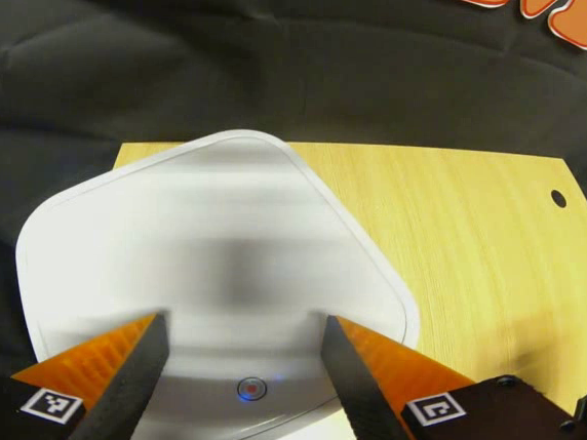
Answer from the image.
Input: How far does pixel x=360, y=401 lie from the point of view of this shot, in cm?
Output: 10.5 centimeters
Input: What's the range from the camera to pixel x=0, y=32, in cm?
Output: 21.8 centimeters
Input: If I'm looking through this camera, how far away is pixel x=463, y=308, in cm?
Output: 49.2 centimeters
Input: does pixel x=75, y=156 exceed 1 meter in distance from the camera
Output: no
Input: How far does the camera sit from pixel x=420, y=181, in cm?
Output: 62.1 centimeters
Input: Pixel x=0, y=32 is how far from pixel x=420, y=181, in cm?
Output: 75.6 centimeters
